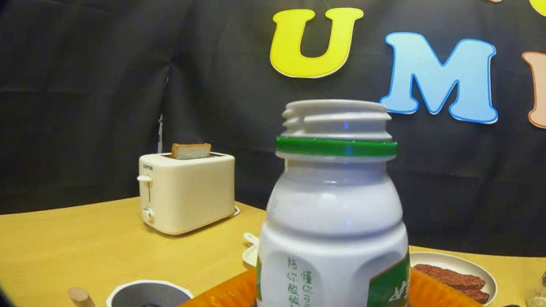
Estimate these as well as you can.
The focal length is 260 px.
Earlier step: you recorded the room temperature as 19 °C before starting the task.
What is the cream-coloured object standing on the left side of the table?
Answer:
It is a toaster.
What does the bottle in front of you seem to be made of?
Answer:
It seems to be made of plastic.
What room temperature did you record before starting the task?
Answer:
19 °C
What distance separates the point at (191, 203) from the camera (mm)?
Answer:
Roughly 527 mm
Tell me the distance from the camera to the point at (362, 97). (in mm)
Answer:
Roughly 712 mm
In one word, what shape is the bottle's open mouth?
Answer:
Round
